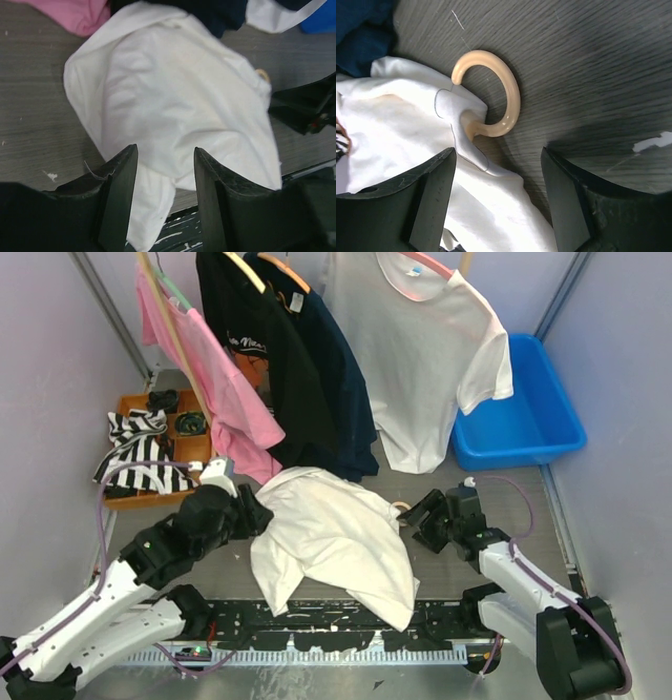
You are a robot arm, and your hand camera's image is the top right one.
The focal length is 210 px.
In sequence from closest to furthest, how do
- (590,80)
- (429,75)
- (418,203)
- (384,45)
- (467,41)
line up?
1. (418,203)
2. (590,80)
3. (467,41)
4. (429,75)
5. (384,45)

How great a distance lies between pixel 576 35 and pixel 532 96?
1.80 inches

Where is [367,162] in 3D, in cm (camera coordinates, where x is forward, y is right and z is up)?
(31.8, -20.9, -5.3)

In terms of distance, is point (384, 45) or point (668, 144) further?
point (384, 45)

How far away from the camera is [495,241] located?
0.201 m

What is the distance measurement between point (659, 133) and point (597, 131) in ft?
0.095

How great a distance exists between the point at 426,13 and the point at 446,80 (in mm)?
58

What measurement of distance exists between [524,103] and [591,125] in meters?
0.047

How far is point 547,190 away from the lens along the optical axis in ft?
0.435

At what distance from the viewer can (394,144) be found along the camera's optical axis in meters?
0.227

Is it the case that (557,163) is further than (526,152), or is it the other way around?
(526,152)

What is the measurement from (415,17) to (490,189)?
0.168 meters

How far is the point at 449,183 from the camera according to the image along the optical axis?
0.431 feet

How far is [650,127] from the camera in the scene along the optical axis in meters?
0.098

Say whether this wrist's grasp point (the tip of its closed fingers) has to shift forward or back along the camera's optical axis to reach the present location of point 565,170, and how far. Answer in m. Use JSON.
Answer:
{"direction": "back", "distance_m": 0.051}

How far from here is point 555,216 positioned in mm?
113

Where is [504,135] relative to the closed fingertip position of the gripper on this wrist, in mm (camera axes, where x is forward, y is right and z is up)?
(23, 5, 12)

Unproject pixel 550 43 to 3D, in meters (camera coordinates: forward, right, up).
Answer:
(0.114, 0.027, 0.047)

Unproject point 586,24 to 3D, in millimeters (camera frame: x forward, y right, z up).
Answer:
(98, 41, 50)

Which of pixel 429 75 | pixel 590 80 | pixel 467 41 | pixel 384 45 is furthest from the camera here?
pixel 384 45

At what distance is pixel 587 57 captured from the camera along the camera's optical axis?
10.4 centimetres

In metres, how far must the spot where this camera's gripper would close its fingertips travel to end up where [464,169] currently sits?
0.035

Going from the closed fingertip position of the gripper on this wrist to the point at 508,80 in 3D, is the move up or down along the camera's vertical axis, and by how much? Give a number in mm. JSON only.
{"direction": "up", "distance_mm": 50}

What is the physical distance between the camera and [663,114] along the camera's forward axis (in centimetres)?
9.2

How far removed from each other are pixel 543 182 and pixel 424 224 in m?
0.101

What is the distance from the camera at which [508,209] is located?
0.170 metres

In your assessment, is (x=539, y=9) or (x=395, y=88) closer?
(x=539, y=9)
